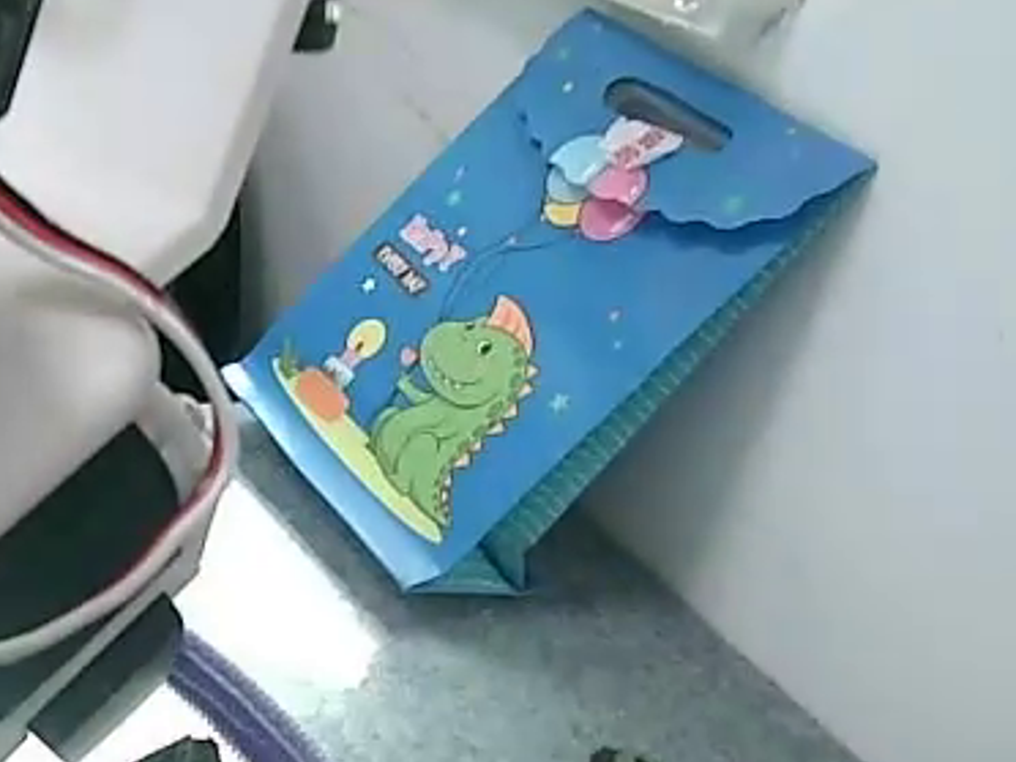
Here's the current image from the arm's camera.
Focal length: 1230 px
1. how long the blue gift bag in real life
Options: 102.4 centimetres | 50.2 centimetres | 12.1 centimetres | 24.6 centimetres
24.6 centimetres
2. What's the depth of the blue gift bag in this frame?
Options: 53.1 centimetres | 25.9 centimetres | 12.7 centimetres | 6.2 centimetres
53.1 centimetres
